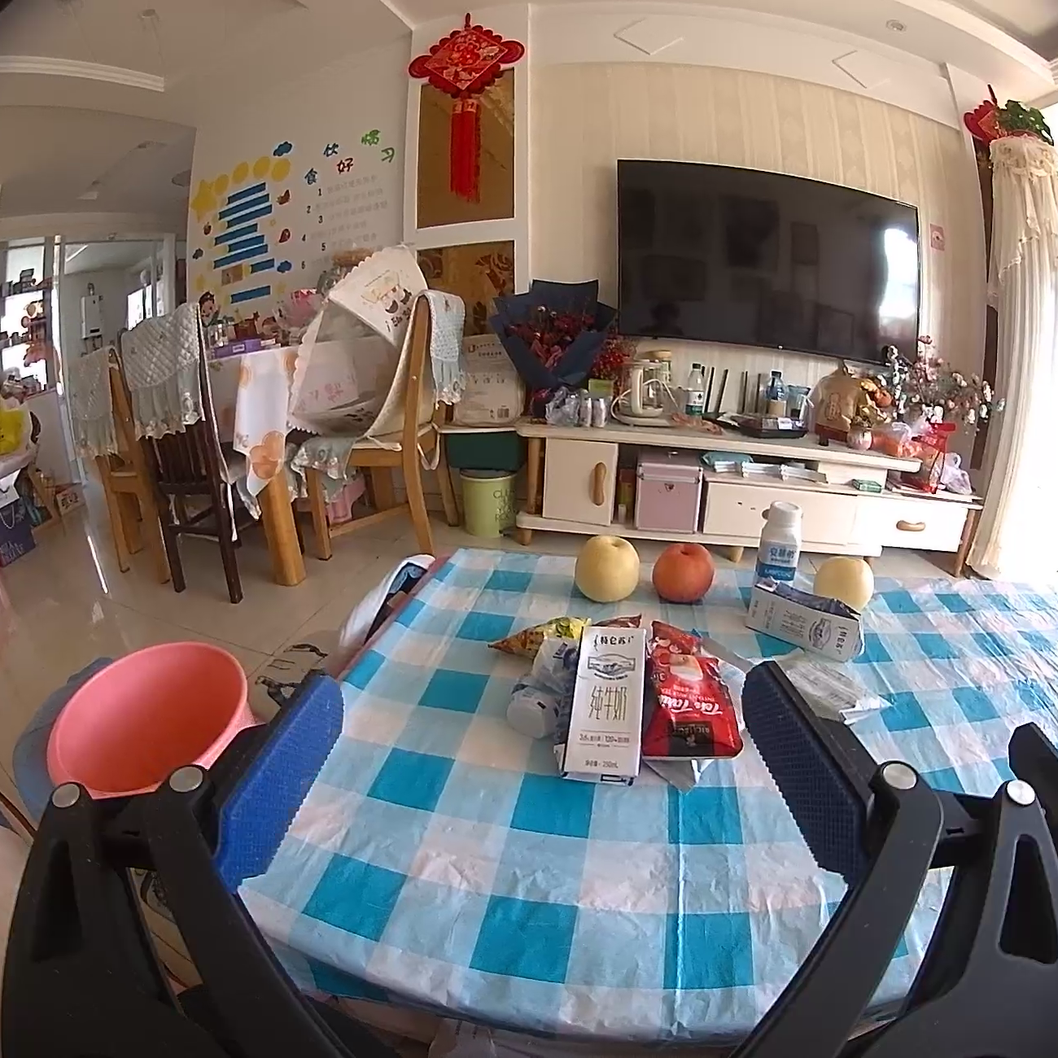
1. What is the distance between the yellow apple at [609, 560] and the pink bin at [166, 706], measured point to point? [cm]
53.2 centimetres
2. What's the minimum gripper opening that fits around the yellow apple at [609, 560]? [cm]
7.7 centimetres
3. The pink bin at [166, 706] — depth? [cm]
39.3 centimetres
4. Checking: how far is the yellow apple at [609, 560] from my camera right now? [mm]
578 millimetres
